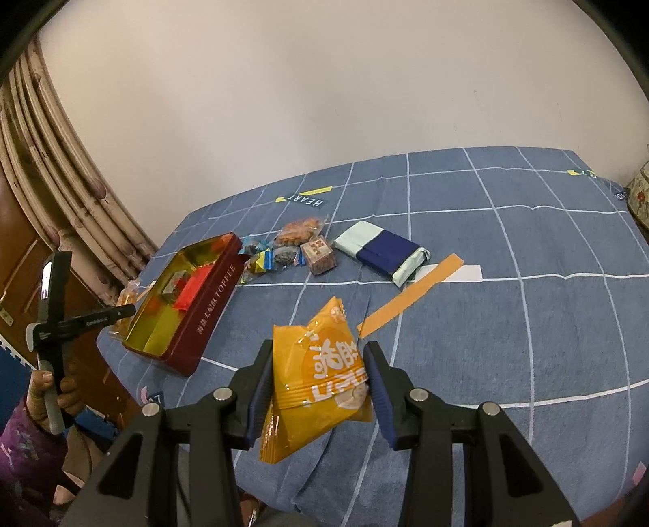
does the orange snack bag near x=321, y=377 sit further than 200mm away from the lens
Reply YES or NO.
NO.
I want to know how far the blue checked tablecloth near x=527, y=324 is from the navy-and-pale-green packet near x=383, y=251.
roughly 174mm
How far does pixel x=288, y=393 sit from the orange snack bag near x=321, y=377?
Best guess: 14mm.
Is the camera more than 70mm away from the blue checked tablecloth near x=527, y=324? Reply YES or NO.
YES.
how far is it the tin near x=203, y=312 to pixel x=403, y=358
~256mm
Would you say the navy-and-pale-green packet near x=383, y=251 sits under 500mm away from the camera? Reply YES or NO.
YES.
